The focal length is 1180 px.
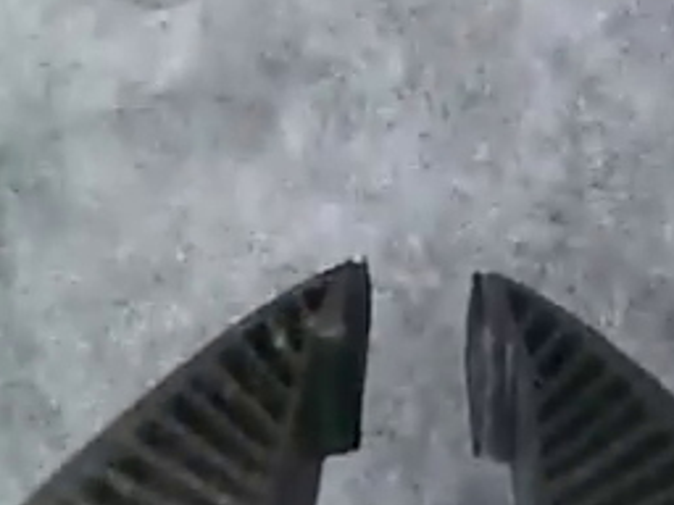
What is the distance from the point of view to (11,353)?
0.493 feet

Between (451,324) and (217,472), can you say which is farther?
(451,324)

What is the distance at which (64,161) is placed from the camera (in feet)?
0.49

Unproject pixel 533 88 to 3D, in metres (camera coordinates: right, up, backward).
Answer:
(0.025, 0.021, -0.150)

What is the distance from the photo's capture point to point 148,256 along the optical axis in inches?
5.92

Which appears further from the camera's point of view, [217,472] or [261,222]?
[261,222]

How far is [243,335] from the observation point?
0.391ft

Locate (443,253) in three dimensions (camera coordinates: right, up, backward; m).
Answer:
(0.013, 0.000, -0.149)

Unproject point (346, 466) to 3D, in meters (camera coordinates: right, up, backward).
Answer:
(0.001, -0.026, -0.149)

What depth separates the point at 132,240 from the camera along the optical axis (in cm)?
15.0

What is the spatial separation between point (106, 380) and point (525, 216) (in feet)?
0.18

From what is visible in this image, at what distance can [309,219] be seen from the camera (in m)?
0.15

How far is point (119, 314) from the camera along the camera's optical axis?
0.15 m

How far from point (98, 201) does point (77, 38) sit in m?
0.02

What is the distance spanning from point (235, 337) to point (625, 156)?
59mm

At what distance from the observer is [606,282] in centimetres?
14.9

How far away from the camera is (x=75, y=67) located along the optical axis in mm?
151

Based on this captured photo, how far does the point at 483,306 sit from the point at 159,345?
4.4 cm

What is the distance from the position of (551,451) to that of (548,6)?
67mm

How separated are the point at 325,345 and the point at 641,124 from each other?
0.187 ft
